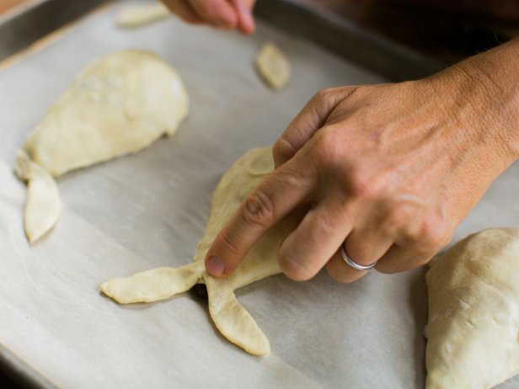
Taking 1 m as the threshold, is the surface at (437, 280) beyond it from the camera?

No.

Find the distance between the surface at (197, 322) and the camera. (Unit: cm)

51.7 cm.

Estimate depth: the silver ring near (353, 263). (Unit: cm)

48.5 cm.

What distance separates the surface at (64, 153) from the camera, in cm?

60.1 cm.

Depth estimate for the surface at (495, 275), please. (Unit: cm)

51.2 cm.

